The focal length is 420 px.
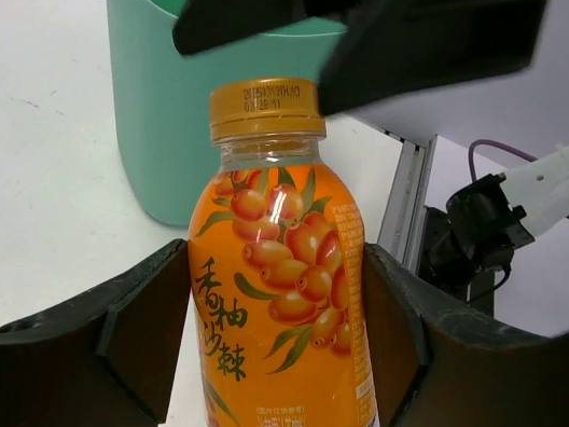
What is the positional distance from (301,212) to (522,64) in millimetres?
88

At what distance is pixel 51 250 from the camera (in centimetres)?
42.3

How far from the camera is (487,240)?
0.443 meters

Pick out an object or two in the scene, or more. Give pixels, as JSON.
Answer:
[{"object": "bottle", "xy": [278, 319]}]

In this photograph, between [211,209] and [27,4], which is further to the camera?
[27,4]

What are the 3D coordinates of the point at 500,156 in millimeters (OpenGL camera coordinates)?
(381, 100, -734)

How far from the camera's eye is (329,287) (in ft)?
0.413

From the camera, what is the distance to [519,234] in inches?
17.17

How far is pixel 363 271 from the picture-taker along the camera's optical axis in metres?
0.136

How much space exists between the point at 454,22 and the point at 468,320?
9.2 cm

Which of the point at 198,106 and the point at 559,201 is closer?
the point at 198,106

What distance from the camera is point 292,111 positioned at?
0.133m

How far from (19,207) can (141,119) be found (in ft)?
0.608

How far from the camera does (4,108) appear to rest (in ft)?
1.667

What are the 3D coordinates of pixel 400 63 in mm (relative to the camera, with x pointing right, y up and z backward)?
(34, 44, -123)

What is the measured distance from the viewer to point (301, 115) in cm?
13.4

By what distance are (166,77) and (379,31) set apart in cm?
23.7

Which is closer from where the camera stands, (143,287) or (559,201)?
(143,287)
